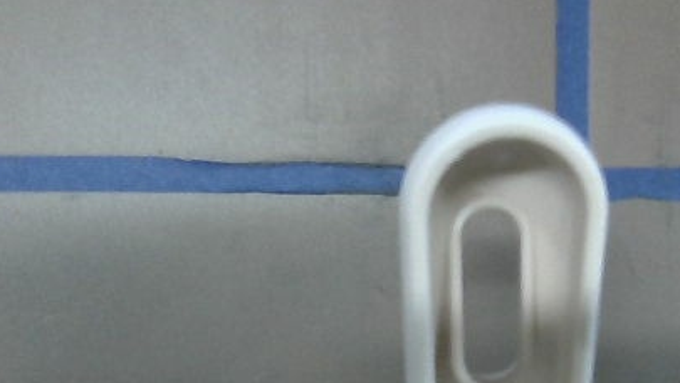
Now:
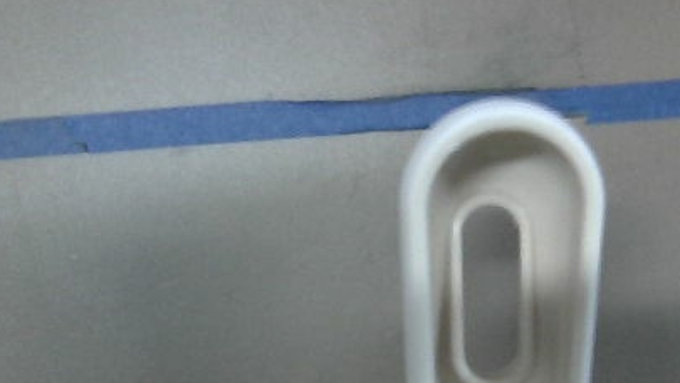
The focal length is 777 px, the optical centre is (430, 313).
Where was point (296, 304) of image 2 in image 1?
[171, 345]
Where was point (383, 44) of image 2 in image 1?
[268, 114]
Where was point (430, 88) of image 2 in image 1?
[308, 158]
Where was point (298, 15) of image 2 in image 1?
[190, 82]
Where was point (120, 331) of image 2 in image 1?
[3, 359]
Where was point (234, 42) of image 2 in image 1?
[129, 101]
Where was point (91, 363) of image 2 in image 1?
out of view
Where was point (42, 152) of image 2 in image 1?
out of view
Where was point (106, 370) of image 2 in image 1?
out of view
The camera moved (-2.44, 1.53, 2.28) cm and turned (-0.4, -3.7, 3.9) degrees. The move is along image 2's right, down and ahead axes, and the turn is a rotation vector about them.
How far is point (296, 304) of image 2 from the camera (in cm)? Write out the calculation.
Same point in image 1: (171, 345)
Lens distortion: small
Without the rotation = (171, 345) rotated by (0.4, 3.7, -3.9) degrees = (228, 355)
Disparity in x = 228 - 296 = -68 px
Pixels from centre = 228 - 430 = -202 px
Depth = (focal length * move right - pixels from centre * move ahead) / disparity = (777 * (-2.44) - (-202) * 2.28) / (-68) = (-1895.88 - (-460.56)) / (-68) = -1435.32 / (-68) = 21.1 cm
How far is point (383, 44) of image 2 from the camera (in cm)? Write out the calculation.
Same point in image 1: (268, 114)
Lens distortion: small
Without the rotation = (268, 114) rotated by (0.4, 3.7, -3.9) degrees = (306, 120)
Disparity in x = 306 - 383 = -77 px
Pixels from centre = 306 - 430 = -124 px
Depth = (focal length * move right - pixels from centre * move ahead) / disparity = (777 * (-2.44) - (-124) * 2.28) / (-77) = (-1895.88 - (-282.72)) / (-77) = -1613.16 / (-77) = 21.0 cm
